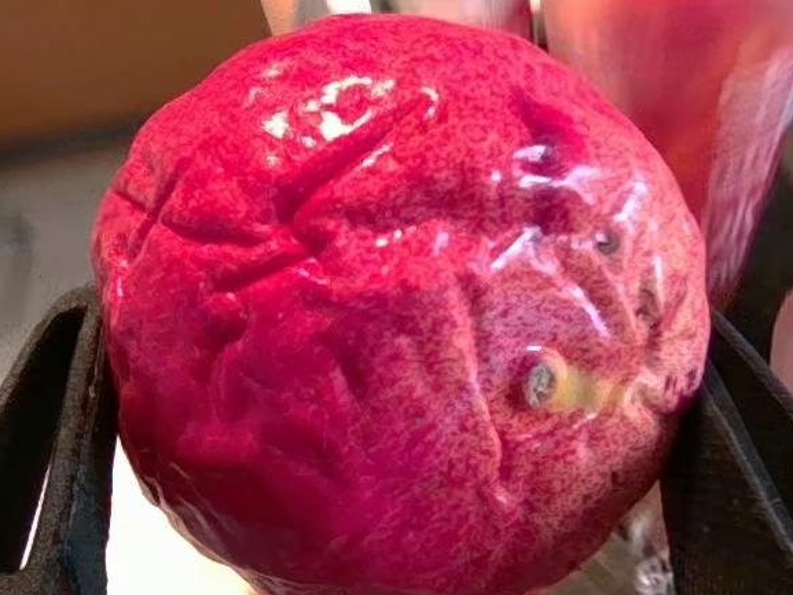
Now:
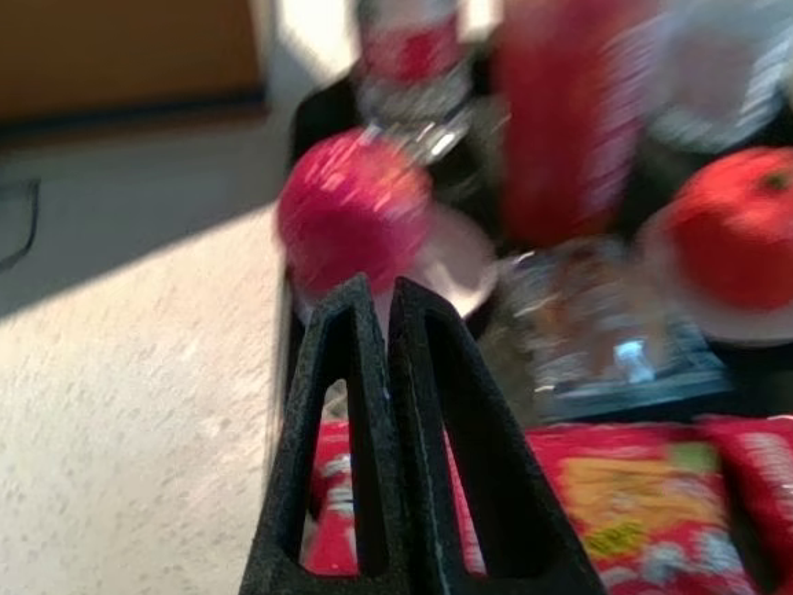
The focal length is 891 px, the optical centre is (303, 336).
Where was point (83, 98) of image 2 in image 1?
[70, 117]
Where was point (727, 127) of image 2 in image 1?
out of view
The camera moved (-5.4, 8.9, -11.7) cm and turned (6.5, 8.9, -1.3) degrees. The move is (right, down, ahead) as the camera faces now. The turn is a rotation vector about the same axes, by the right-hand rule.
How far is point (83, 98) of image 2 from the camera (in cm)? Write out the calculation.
In image 1: (70, 117)
Lens distortion: small
Corrected for the turn = (70, 117) rotated by (-6.5, -8.9, 1.3) degrees = (-74, 206)
Parallax in x = -74 - 83 = -157 px
Pixels from centre = -74 - 303 = -377 px
Depth = (focal length * move right - pixels from centre * move ahead) / parallax = (891 * (-5.4) - (-377) * (-11.7)) / (-157) = (-4811.4 - 4410.9) / (-157) = -9222.3 / (-157) = 58.7 cm
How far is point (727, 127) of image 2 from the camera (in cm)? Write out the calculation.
In image 1: out of view, so can't triangulate
Depth ≈ 51.8 cm
